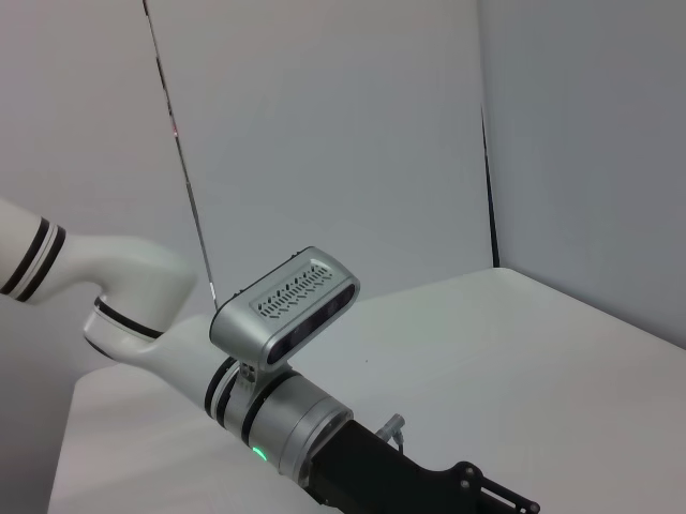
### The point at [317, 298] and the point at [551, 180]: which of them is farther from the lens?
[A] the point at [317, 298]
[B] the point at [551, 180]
[B] the point at [551, 180]

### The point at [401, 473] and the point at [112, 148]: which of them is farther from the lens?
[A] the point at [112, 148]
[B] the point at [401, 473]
[A] the point at [112, 148]

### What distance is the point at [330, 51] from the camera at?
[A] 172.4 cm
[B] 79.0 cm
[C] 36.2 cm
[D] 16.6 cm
[B] 79.0 cm

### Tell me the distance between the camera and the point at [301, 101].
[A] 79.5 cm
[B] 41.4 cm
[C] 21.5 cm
[A] 79.5 cm

